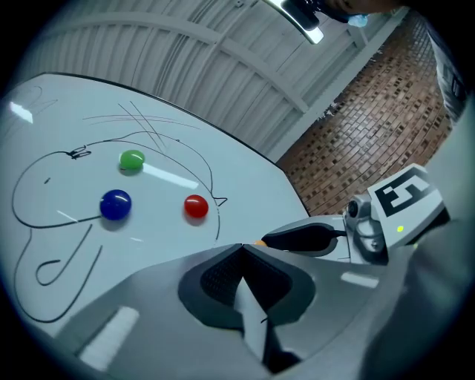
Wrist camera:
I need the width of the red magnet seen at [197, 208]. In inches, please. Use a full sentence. The estimated width of the red magnet seen at [197, 208] is 1.0 in.
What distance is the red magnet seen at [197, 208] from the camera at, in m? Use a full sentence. The red magnet seen at [197, 208] appears at a camera distance of 0.117 m.
